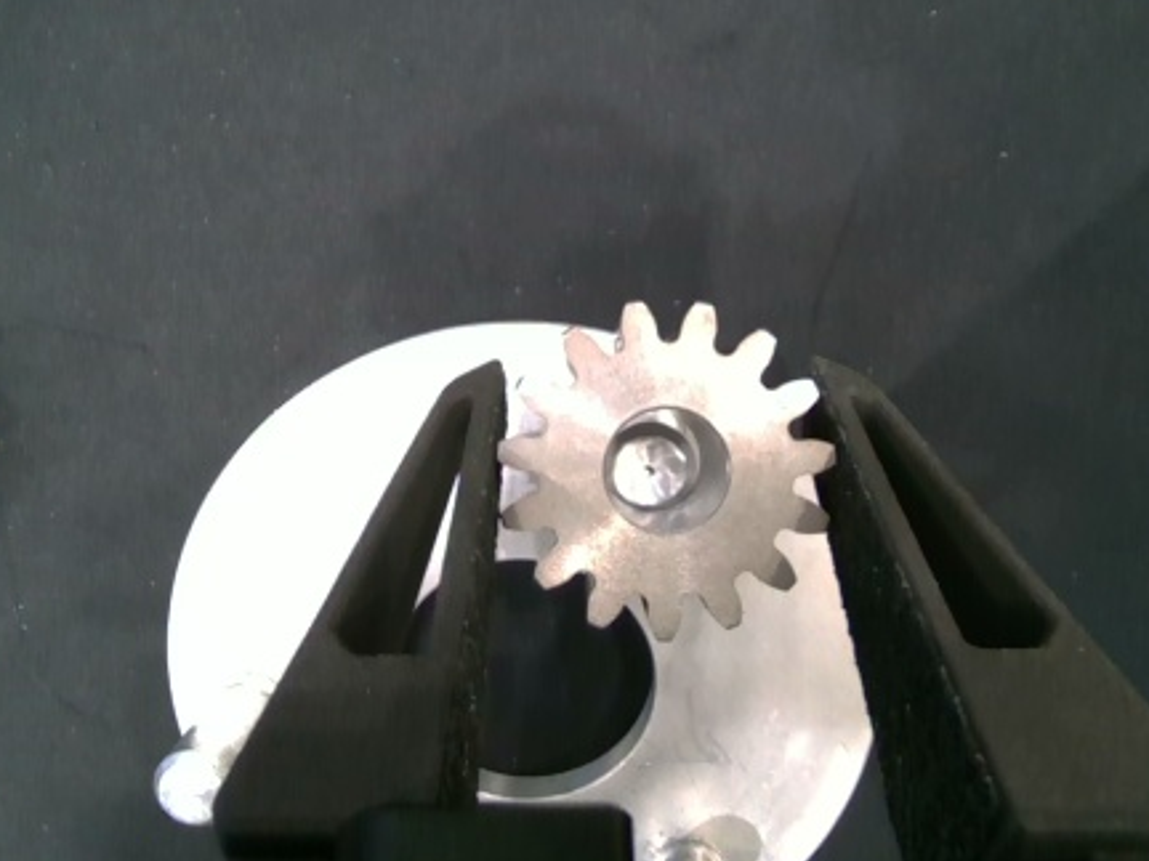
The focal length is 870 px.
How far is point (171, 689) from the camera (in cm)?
16.8
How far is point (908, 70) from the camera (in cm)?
15.0
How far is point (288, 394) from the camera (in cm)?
16.4
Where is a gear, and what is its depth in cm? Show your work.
Position in the image: (663, 458)
Opposite edges: (596, 624), (723, 357)
Span in the image = sqrt((723 - 596)^2 + (624 - 357)^2) = 296 px
Actual span: about 3.6 cm
Depth = focal length * actual span / span in the image = 870 * 3.6 / 296 = 10.6 cm
